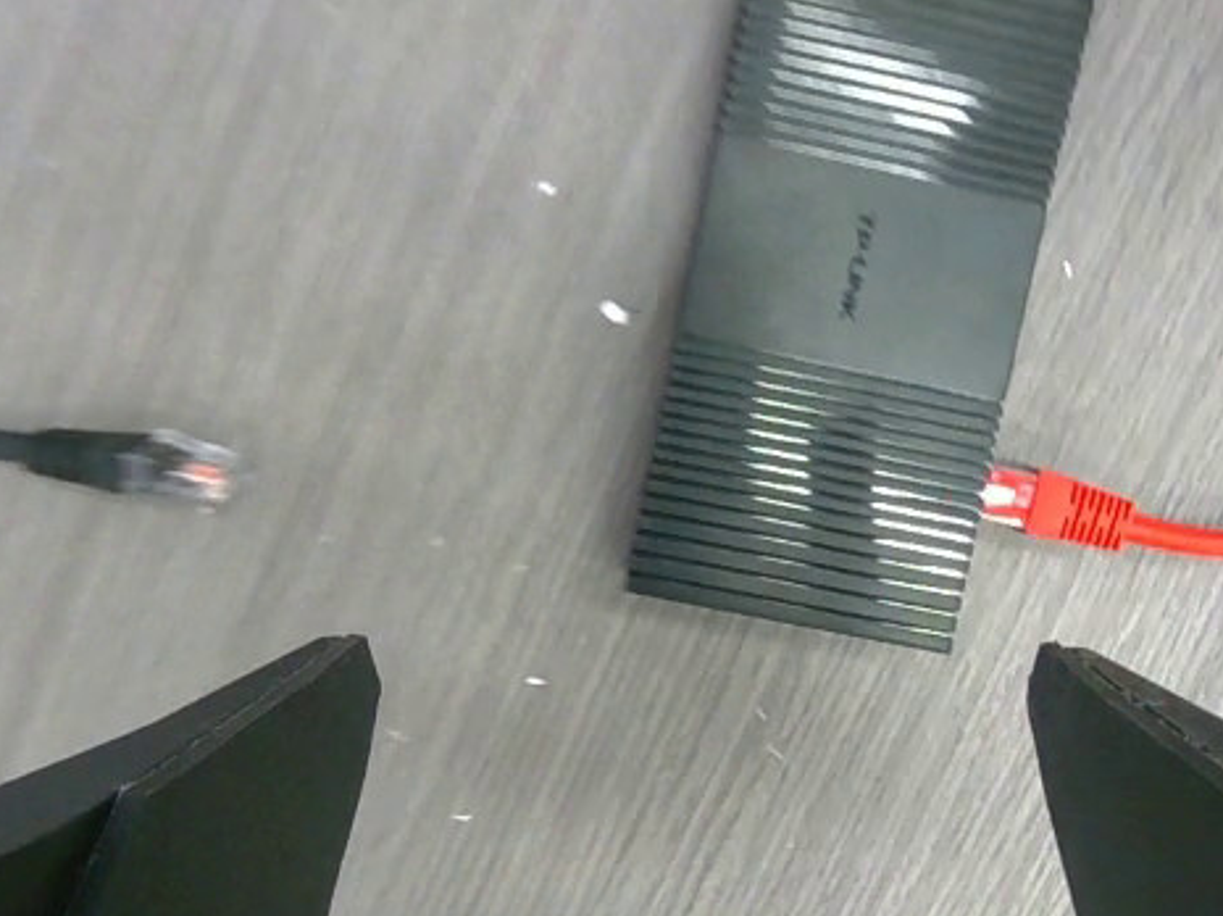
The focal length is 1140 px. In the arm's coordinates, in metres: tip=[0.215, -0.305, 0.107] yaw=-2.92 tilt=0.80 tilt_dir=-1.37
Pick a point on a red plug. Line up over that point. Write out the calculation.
Red plug: pixel (1053, 506)
Going straight down, the gripper lands at: (692, 595)
Gap right in the image: about 0.074 m
Gap up in the image: about 0.017 m
Image right, in the arm's axes = (cos(yaw), sin(yaw)) = (cos(-2.92), sin(-2.92)) = (-0.976, -0.220)
Image up, in the arm's axes = (-sin(yaw), cos(yaw)) = (0.220, -0.976)
Move = gap right * image right + gap up * image up = 0.074 * (-0.976, -0.220) + 0.017 * (0.220, -0.976) = (-0.068, -0.033) m
Target = tip + move = (0.215, -0.305) + (-0.068, -0.033) = (0.147, -0.338) m
Length of the move = sqrt((-0.068)^2 + (-0.033)^2) = 0.076 m
Lined up before moving (within 0.02 m)? 0.076 >= 0.02, so no
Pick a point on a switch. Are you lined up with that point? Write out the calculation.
Switch: pixel (856, 261)
Going straight down, the gripper lands at: (692, 595)
Gap right in the image: about 0.031 m
Gap up in the image: about 0.064 m
Image right, in the arm's axes = (cos(yaw), sin(yaw)) = (cos(-2.92), sin(-2.92)) = (-0.976, -0.220)
Image up, in the arm's axes = (-sin(yaw), cos(yaw)) = (0.220, -0.976)
Move = gap right * image right + gap up * image up = 0.031 * (-0.976, -0.220) + 0.064 * (0.220, -0.976) = (-0.016, -0.069) m
Target = tip + move = (0.215, -0.305) + (-0.016, -0.069) = (0.199, -0.374) m
Length of the move = sqrt((-0.016)^2 + (-0.069)^2) = 0.071 m
Lined up (within 0.02 m)? 0.071 >= 0.02, so no
